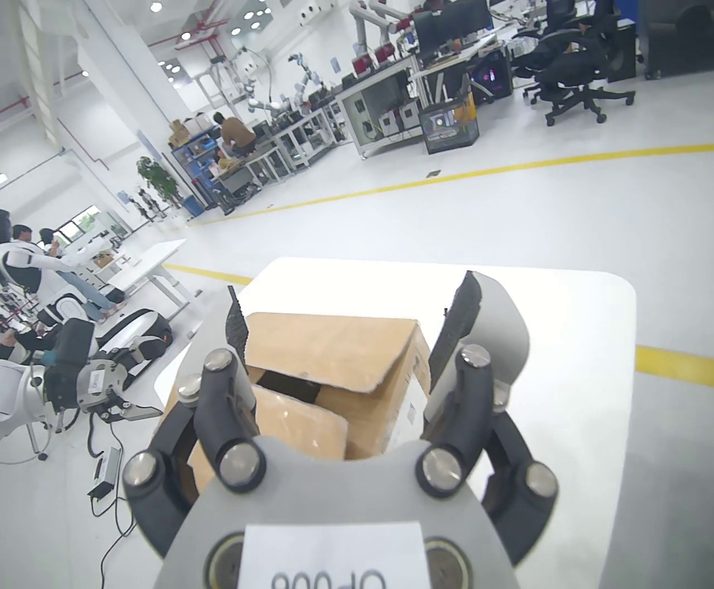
In this image, the depth of the surface at (251, 117) is roughly 5.3 meters.
Of the surface at (215, 204) and the surface at (250, 211), the camera is closer to the surface at (250, 211).
The surface at (178, 299) lies at roughly 2.7 meters from the camera.
